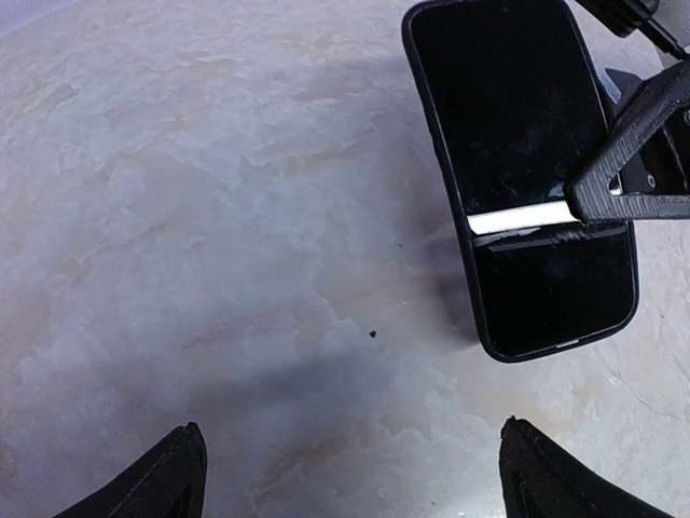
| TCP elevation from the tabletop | 58 mm. |
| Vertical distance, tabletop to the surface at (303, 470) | 0 mm. |
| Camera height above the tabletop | 164 mm. |
